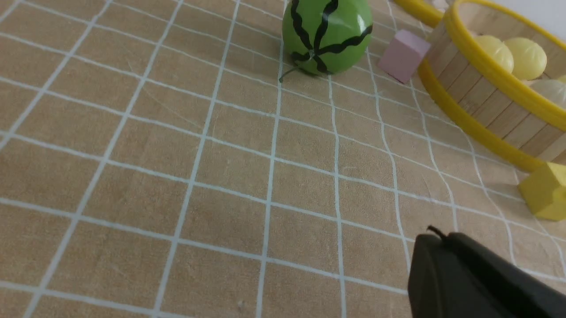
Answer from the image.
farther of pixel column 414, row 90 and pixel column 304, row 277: Pixel column 414, row 90.
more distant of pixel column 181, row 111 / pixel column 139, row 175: Pixel column 181, row 111.
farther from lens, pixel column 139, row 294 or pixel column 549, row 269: Pixel column 549, row 269.
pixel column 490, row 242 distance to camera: 30.0 centimetres.
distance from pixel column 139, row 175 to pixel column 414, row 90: 30.0 centimetres.
